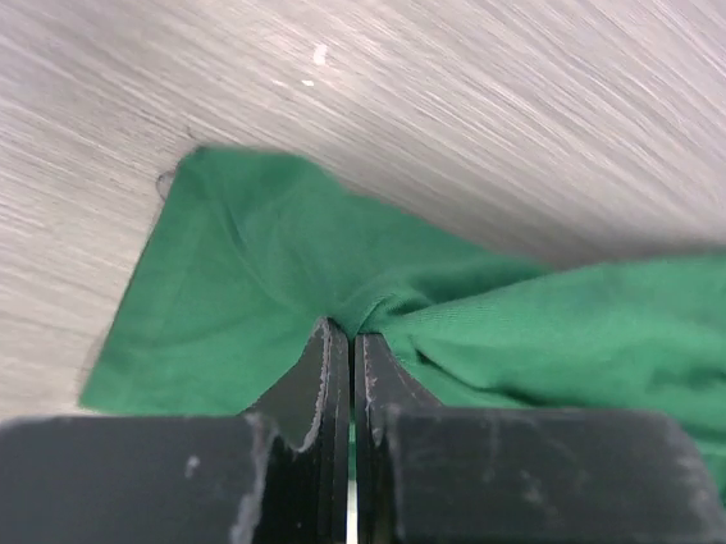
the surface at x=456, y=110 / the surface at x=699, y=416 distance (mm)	355
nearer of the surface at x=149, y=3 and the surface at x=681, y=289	surface at x=149, y=3
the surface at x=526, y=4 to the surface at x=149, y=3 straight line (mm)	228
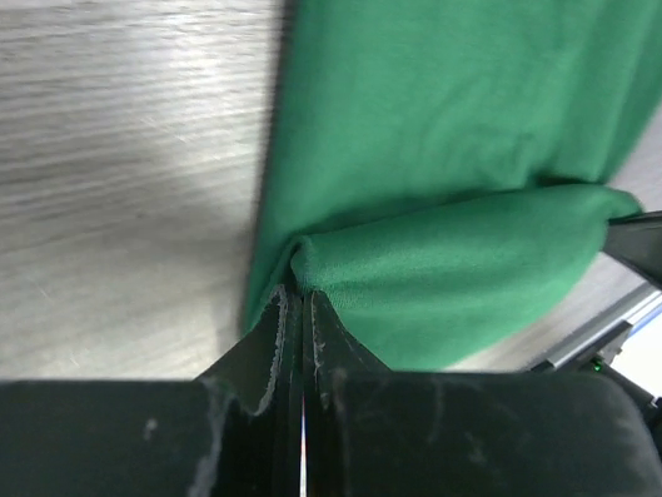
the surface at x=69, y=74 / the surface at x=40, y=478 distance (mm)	86
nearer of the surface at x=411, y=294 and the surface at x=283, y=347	surface at x=283, y=347
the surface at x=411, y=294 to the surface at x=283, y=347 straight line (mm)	95
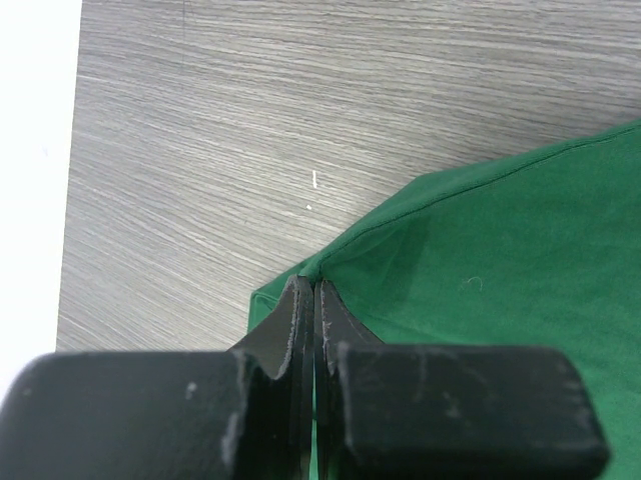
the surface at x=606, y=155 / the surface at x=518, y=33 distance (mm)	70
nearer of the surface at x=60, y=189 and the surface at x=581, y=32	surface at x=581, y=32
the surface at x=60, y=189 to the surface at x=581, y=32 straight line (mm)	404
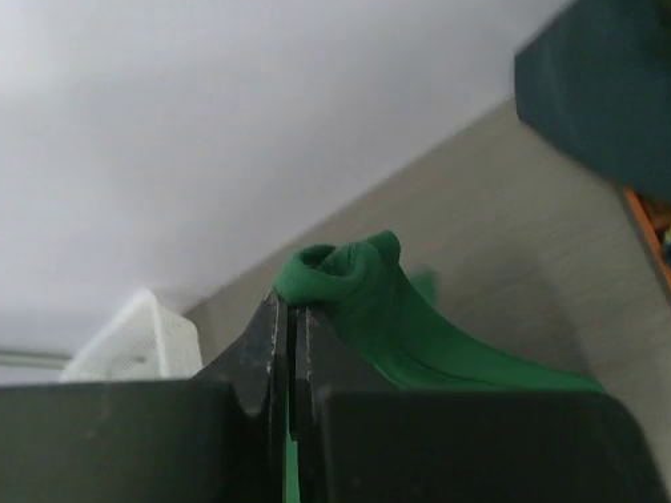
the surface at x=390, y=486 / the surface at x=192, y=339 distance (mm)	854
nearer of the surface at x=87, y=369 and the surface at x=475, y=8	surface at x=475, y=8
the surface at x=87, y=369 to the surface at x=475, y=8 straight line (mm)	886
